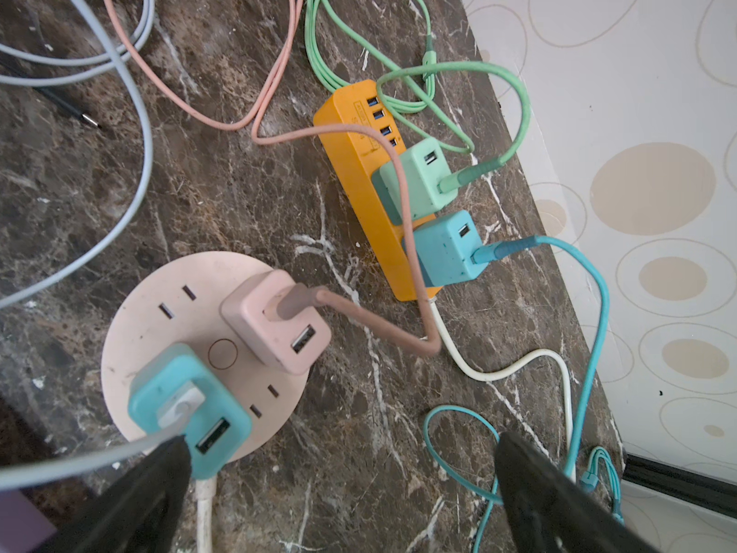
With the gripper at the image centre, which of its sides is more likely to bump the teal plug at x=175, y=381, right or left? Left.
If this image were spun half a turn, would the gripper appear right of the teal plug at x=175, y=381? No.
